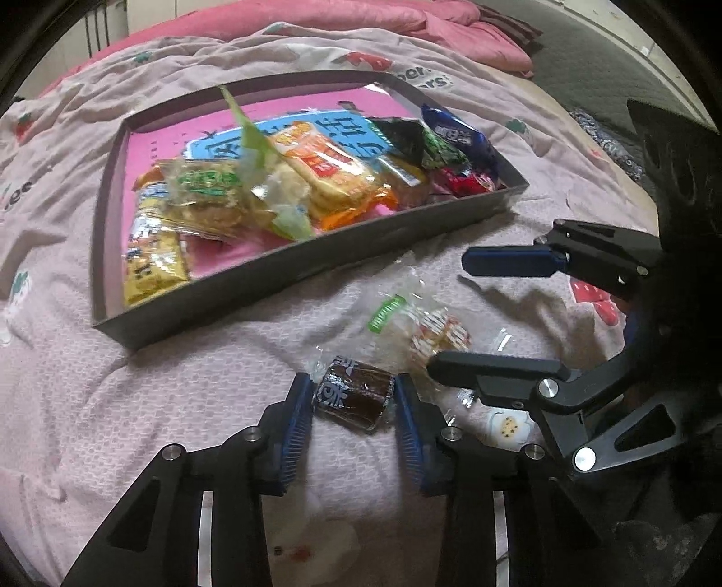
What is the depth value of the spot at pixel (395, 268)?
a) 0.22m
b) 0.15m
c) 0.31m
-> b
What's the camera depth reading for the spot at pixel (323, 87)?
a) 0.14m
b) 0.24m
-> b
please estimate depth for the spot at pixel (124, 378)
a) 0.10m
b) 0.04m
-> a
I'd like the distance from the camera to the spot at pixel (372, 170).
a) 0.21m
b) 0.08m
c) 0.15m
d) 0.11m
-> c
